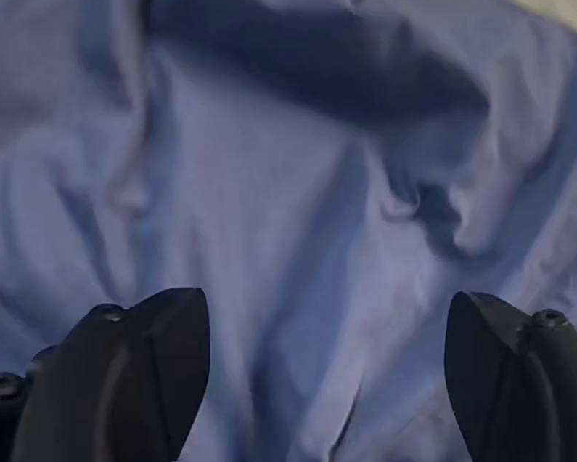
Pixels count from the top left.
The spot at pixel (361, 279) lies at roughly 16.7 cm from the camera.
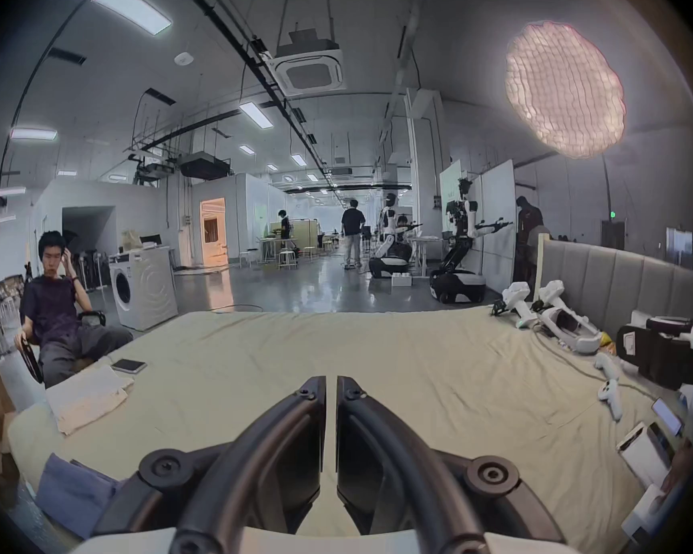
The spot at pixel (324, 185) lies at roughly 737.8 cm from the camera.
